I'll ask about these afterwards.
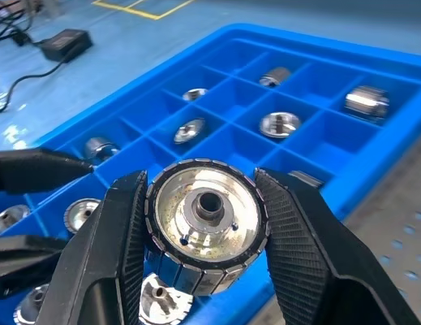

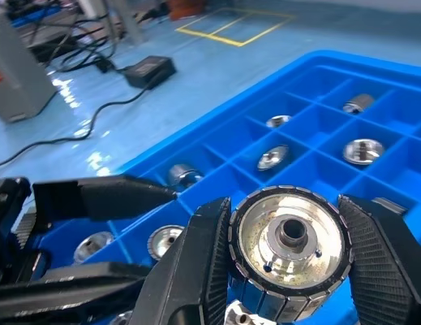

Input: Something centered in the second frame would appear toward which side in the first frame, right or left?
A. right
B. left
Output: B
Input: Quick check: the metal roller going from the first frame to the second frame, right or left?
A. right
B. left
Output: A
